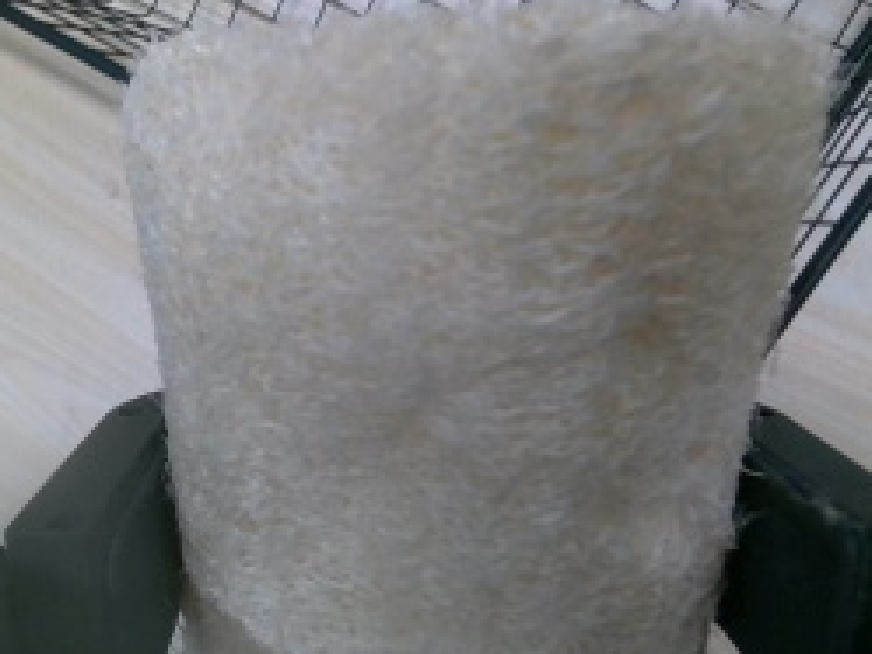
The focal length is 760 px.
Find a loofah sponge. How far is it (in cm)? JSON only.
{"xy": [467, 204], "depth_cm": 5.2}
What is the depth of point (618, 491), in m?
0.063
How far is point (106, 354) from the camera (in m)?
0.274
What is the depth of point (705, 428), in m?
0.064
